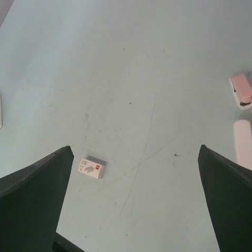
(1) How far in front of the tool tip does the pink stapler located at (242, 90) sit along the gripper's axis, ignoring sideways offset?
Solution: Around 0.21 metres forward.
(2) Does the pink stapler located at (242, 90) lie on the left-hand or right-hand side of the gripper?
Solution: From what I can see, right.
